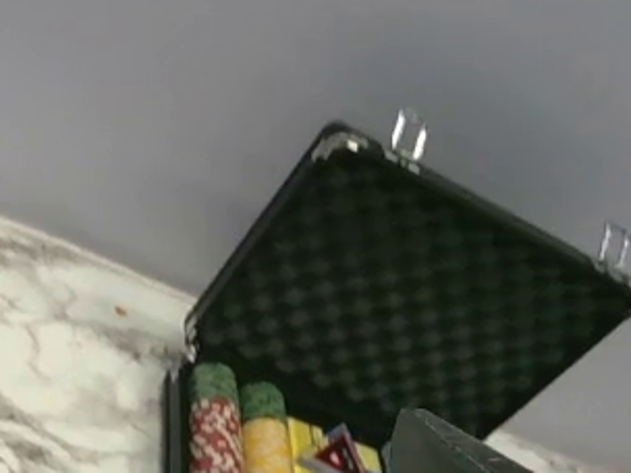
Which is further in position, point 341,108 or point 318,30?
point 341,108

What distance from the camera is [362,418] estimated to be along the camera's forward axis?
0.69 m

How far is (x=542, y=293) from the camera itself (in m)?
0.65

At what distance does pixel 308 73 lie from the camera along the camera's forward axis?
2.036 ft

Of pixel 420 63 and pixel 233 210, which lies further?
pixel 233 210

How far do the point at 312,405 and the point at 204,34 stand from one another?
0.30m

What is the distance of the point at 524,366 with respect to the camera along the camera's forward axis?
2.295 feet

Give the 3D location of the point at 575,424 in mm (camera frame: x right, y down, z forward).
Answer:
(279, 205, 915)

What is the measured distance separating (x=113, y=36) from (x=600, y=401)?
2.053ft

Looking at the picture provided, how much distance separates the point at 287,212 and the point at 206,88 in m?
0.12

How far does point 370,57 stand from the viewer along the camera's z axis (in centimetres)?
61.9

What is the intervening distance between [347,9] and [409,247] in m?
0.17

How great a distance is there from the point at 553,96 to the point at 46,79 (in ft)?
1.24

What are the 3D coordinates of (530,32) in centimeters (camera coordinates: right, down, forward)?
(14.8, -14.2, 62.2)

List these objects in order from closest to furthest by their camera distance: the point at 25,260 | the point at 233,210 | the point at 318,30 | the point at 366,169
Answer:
the point at 366,169 < the point at 318,30 < the point at 25,260 < the point at 233,210

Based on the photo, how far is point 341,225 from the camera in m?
0.58

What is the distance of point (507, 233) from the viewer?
1.980ft

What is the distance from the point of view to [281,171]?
2.202ft

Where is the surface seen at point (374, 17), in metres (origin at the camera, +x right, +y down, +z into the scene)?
(0.039, -0.151, 0.601)

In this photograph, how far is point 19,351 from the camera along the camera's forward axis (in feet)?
1.85

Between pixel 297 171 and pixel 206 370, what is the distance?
0.552 feet

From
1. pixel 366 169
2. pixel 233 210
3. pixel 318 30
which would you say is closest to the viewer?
pixel 366 169

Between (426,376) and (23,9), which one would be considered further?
(426,376)
